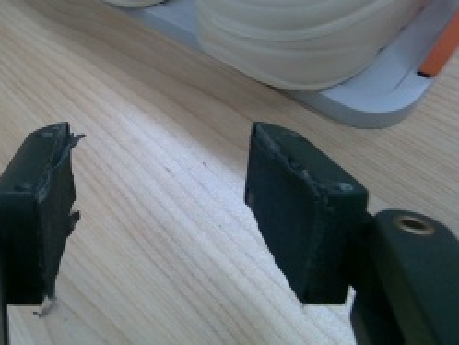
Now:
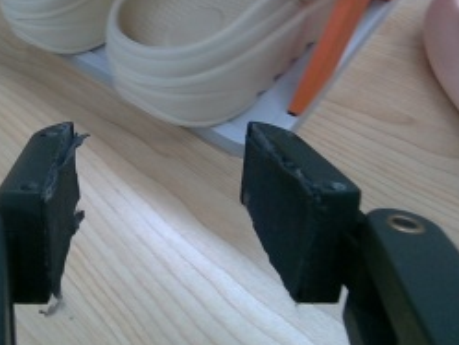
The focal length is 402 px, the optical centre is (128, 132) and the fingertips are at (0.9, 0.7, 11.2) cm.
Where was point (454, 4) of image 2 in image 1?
out of view
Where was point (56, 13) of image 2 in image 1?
out of view
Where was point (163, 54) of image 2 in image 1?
out of view
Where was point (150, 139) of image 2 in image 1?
[239, 105]
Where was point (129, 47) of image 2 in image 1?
out of view
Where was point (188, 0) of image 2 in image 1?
out of view
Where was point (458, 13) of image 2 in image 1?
out of view
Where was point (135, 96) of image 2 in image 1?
[229, 52]
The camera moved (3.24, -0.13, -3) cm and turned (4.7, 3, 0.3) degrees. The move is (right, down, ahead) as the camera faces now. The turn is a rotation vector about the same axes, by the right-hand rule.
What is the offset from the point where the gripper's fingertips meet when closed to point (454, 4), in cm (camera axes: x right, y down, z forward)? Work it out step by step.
In image 1: out of view, so can't triangulate
Estimated depth ≈ 20.1 cm
Right of the camera ≈ 16.5 cm
Down from the camera ≈ -6.5 cm
From the fingertips = (right, down, depth) - fingertips = (16.5, -6.5, 20.1) - (0.9, 0.7, 11.2) = (15.6, -7.2, 8.9) cm
Is that point where the fingertips would close? no
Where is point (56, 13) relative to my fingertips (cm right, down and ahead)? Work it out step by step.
In image 1: out of view, so can't triangulate
Estimated depth ≈ 24.9 cm
Right of the camera = (x - centre x) * depth / focal length = (56 - 128) * 24.9 / 402 = -4.5 cm
Down from the camera = (y - centre y) * depth / focal length = (13 - 132) * 24.9 / 402 = -7.4 cm
From the fingertips = (right, down, depth) - fingertips = (-4.5, -7.4, 24.9) - (0.9, 0.7, 11.2) = (-5.4, -8.1, 13.7) cm
Is that point where the fingertips would close? no
